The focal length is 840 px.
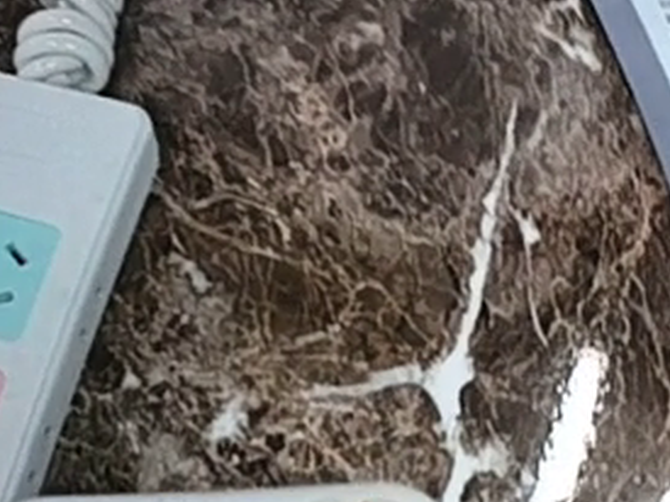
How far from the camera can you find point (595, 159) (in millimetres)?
282

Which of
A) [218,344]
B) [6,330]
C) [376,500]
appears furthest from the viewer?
[218,344]

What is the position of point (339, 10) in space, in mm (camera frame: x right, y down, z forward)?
(3, -85, 291)

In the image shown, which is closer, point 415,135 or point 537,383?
point 537,383

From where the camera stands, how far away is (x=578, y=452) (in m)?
0.245

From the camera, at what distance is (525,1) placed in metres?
0.303

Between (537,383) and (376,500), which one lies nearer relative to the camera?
(376,500)

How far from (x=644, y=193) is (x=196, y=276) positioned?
6.14 inches

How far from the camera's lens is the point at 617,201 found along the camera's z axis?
27.8 cm

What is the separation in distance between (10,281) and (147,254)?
1.94 inches

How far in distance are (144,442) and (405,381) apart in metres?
0.079

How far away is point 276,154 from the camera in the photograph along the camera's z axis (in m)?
0.268

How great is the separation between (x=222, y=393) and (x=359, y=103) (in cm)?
10.7

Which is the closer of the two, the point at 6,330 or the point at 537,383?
the point at 6,330

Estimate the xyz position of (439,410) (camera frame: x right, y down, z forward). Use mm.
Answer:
(32, 47, 245)

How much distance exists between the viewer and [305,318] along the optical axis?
9.83 inches

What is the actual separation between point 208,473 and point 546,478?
0.333ft

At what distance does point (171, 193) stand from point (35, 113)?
51 mm

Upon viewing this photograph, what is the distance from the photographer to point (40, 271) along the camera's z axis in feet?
0.701

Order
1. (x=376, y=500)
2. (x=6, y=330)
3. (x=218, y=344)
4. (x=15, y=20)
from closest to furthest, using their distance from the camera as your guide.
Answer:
(x=376, y=500) < (x=6, y=330) < (x=218, y=344) < (x=15, y=20)

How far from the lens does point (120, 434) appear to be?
0.231 metres

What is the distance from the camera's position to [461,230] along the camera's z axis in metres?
0.266

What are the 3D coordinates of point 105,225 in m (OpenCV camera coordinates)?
(-0.062, -0.007, 0.221)
